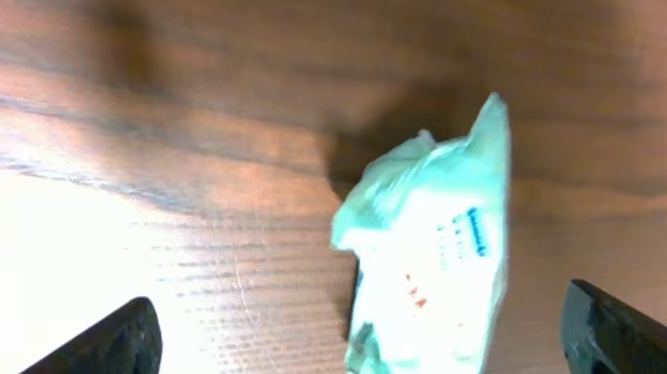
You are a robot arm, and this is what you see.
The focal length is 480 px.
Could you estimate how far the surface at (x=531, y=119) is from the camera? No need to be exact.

8 inches

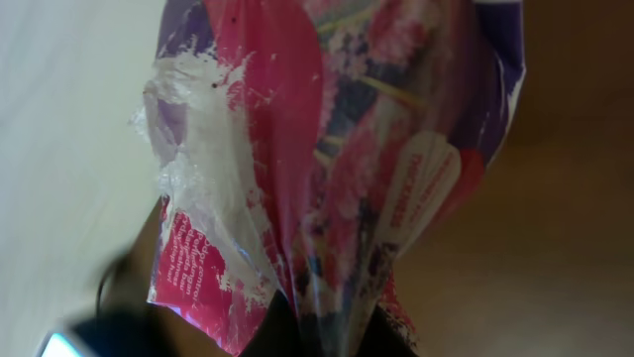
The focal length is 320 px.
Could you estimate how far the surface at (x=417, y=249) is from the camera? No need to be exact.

8 inches

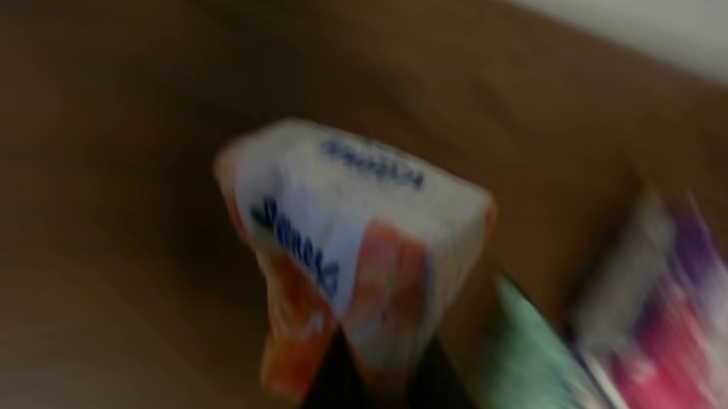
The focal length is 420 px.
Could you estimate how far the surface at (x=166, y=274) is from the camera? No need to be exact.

6 inches

